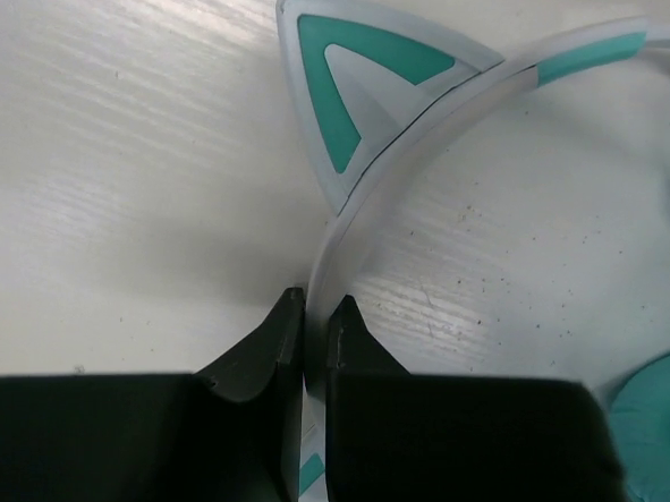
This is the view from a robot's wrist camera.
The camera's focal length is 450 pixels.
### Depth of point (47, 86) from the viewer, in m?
I'd estimate 0.121 m.

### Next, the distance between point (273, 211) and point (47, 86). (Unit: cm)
Best guess: 7.0 cm.

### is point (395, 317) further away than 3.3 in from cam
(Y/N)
Y.

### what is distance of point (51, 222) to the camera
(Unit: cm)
About 13.5 cm from the camera.

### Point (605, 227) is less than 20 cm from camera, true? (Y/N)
Y.

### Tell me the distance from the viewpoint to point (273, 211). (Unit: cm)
Depth: 13.9 cm.

